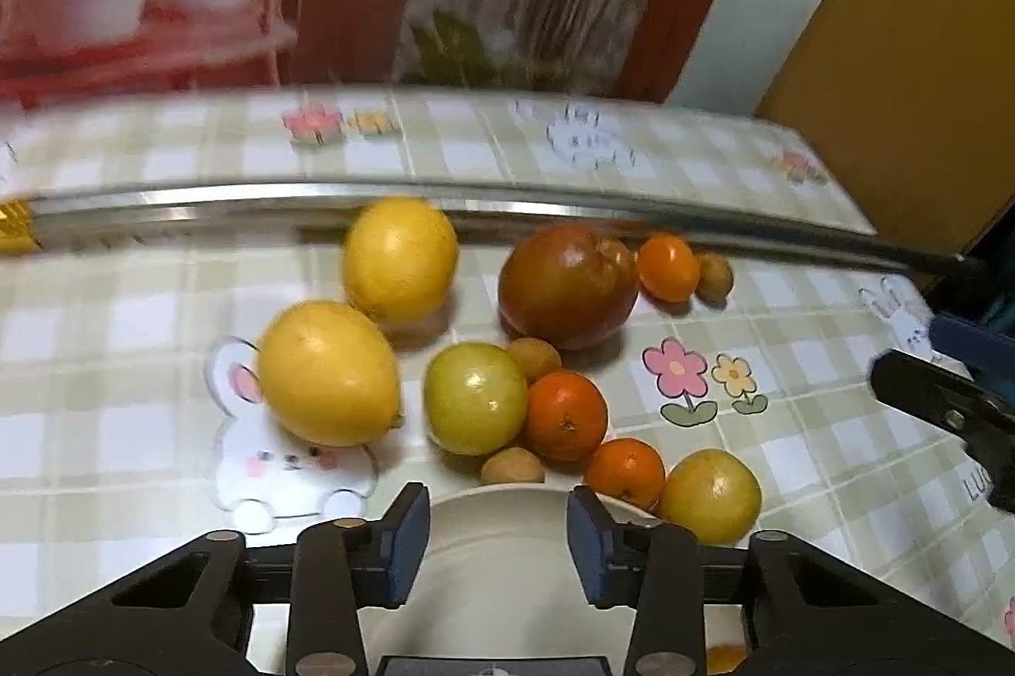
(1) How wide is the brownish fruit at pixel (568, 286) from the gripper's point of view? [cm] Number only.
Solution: 7
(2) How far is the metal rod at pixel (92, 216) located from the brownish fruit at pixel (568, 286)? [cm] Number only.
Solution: 25
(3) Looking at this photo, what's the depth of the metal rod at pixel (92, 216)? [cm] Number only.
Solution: 25
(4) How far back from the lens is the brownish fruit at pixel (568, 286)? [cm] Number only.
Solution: 26
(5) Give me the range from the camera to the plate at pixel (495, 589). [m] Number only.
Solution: 0.22
